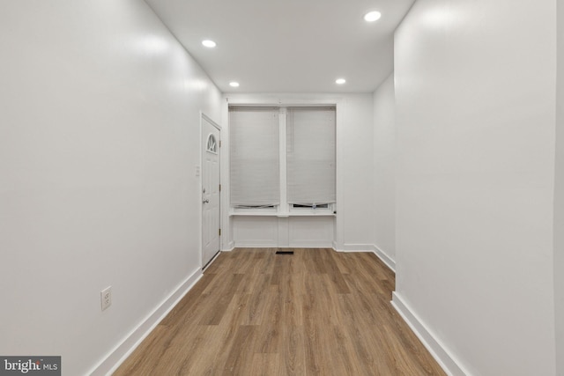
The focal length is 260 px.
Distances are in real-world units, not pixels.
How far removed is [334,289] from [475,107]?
7.03ft

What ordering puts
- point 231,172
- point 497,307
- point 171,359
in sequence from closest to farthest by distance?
1. point 497,307
2. point 171,359
3. point 231,172

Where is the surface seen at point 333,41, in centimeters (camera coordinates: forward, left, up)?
(264, -53, 151)

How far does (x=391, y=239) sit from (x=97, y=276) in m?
3.30

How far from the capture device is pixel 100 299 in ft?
5.02

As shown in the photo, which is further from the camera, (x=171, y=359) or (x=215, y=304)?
(x=215, y=304)

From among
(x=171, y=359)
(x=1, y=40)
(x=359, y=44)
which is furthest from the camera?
(x=359, y=44)

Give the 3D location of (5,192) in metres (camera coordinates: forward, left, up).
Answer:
(1.01, 1.10, -0.02)

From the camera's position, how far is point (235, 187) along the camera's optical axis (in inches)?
174

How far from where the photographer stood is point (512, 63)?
1.10 m

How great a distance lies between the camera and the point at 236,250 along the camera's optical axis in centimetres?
435

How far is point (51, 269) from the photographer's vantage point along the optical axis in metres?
1.21

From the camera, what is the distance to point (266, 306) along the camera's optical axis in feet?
7.86

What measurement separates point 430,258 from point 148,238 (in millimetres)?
2135

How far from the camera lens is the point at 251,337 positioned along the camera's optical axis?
192 centimetres

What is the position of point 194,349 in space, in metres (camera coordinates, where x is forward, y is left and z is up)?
(1.79, 0.62, -1.13)

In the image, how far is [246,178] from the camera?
444cm

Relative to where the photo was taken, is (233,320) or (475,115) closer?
(475,115)

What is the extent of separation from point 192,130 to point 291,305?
2174 millimetres

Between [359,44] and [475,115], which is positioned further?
[359,44]

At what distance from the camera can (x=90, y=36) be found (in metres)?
1.44

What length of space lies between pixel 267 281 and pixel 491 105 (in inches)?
103

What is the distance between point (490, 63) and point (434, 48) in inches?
24.6
